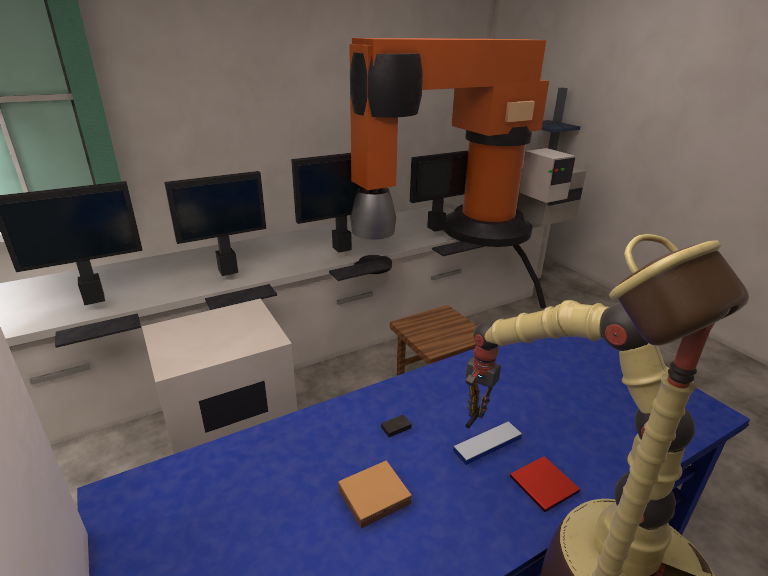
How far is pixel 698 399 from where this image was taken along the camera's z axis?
2.02 m

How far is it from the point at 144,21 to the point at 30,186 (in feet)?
5.01

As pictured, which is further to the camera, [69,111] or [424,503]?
[69,111]

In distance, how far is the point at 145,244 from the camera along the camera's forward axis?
4.40 m

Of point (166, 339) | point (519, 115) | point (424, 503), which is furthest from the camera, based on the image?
point (519, 115)

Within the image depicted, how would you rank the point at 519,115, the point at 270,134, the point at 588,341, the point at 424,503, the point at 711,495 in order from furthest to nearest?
the point at 270,134, the point at 519,115, the point at 711,495, the point at 588,341, the point at 424,503

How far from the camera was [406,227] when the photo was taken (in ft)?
12.67

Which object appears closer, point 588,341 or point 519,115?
point 588,341

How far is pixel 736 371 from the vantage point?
11.614 ft

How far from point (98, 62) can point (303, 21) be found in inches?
66.59

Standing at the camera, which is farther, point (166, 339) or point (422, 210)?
point (422, 210)

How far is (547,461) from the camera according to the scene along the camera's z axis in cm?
169.3

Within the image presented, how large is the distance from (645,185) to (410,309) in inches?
89.80

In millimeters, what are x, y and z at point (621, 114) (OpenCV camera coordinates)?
(2032, -1484, 4169)

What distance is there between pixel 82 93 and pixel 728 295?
4.17 metres

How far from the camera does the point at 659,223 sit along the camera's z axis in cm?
408.9

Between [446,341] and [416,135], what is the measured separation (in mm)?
3125

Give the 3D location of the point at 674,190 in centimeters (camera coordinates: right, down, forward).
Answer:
(233.7, -78.4, 392.0)

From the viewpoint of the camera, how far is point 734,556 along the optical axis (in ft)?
7.50

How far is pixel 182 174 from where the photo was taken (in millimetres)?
4307

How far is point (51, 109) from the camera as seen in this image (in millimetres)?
3579

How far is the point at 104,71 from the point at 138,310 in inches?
86.51

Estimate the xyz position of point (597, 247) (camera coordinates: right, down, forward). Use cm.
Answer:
(205.0, -38.9, 467.9)
